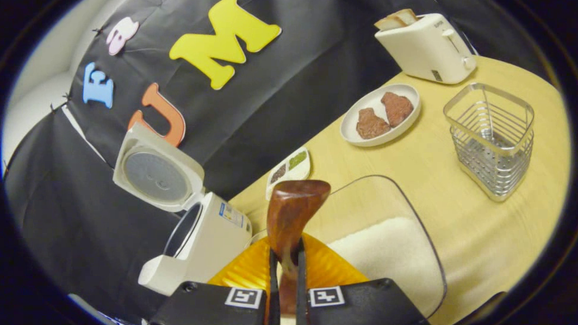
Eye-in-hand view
The spot at pixel x=247, y=62: less than 140 cm from camera? Yes or no?
yes
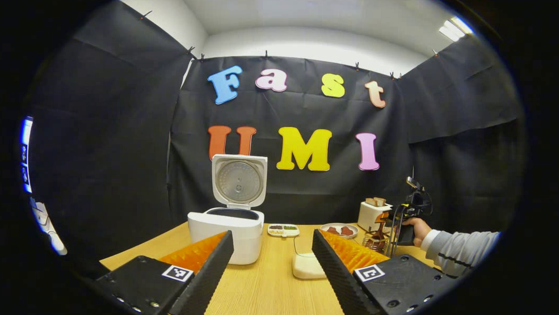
The spot at pixel x=187, y=138: less than 40 cm from camera? Yes or no?
no
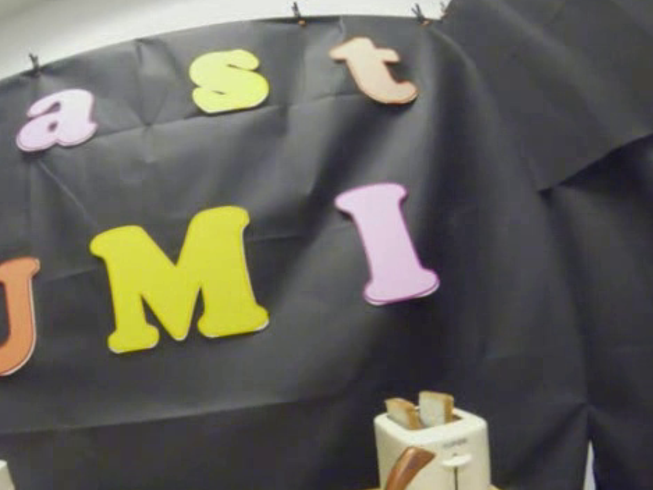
The spot at pixel x=112, y=398: less than 60 cm from camera? Yes or no?
no
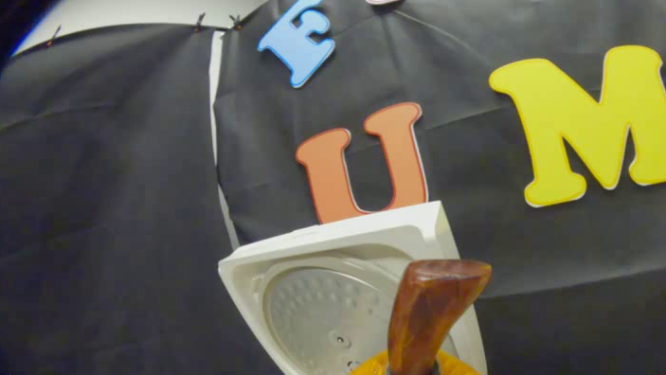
The spot at pixel x=453, y=140: less than 100 cm from camera? Yes or no?
yes
